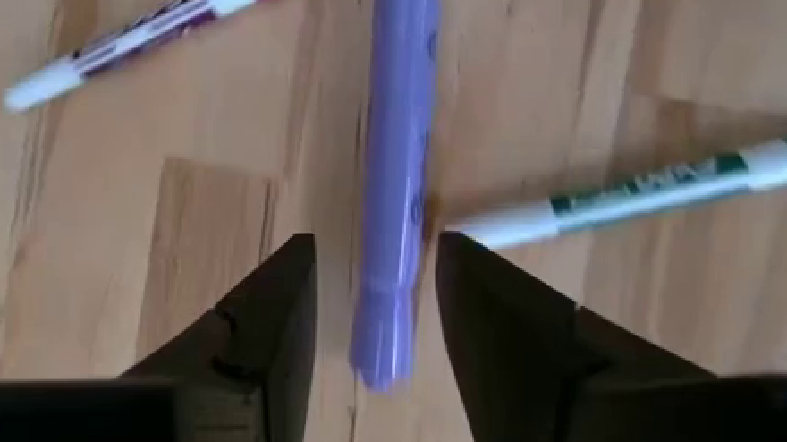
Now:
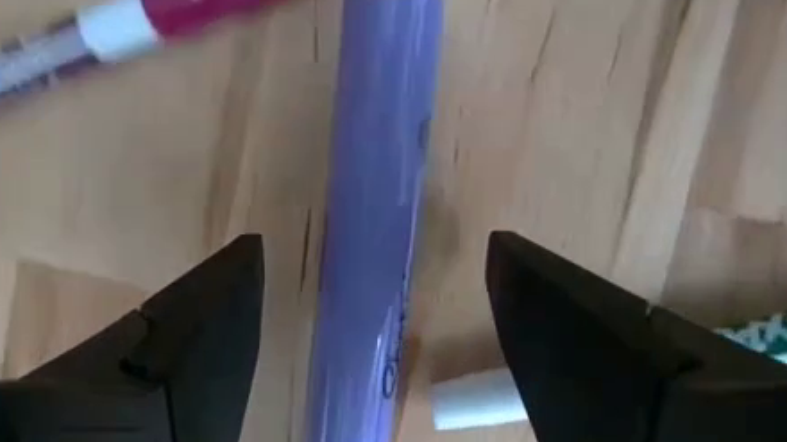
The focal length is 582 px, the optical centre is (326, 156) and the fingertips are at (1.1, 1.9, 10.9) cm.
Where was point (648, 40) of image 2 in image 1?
out of view
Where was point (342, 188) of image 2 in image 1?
[380, 85]
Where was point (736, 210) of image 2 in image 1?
[659, 94]
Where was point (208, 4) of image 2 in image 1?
out of view
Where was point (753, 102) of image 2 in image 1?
[666, 18]
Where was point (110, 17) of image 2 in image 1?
out of view
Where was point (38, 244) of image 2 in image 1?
[178, 143]
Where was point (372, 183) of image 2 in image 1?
[400, 88]
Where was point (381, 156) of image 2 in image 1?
[404, 62]
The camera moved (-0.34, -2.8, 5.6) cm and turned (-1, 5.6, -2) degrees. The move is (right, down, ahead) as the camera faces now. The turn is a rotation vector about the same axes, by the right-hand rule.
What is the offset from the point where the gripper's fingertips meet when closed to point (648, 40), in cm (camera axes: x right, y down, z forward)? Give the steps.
In image 1: out of view, so can't triangulate
Depth ≈ 11.2 cm
Right of the camera = (x - centre x) · depth / focal length = (648 - 326) · 11.2 / 582 = 6.2 cm
Down from the camera = (y - centre y) · depth / focal length = (40 - 156) · 11.2 / 582 = -2.2 cm
Offset = (right, down, depth) - fingertips = (6.2, -2.2, 11.2) - (1.1, 1.9, 10.9) = (5.1, -4.1, 0.3) cm
Is that point where the fingertips would close? no
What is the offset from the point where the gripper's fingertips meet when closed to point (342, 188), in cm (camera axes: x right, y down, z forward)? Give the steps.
In image 1: (380, 85)
Lens distortion: small
With the camera's turn undone = (380, 85) rotated by (1, -5.6, 2) degrees = (326, 76)
Shift in y = 76 - 188 = -112 px
Pixels from centre = 76 - 156 = -80 px
Depth = (focal length · move down - pixels from centre · move ahead) / shift = (582 · (-2.8) - (-80) · 5.6) / (-112) = (-1629.6 - (-448)) / (-112) = -1181.6 / (-112) = 10.5 cm
Right of the camera = (x - centre x) · depth / focal length = (342 - 326) · 10.5 / 582 = 0.3 cm
Down from the camera = (y - centre y) · depth / focal length = (188 - 156) · 10.5 / 582 = 0.6 cm
Offset = (right, down, depth) - fingertips = (0.3, 0.6, 10.5) - (1.1, 1.9, 10.9) = (-0.8, -1.3, -0.4) cm
Is that point where the fingertips would close? maybe
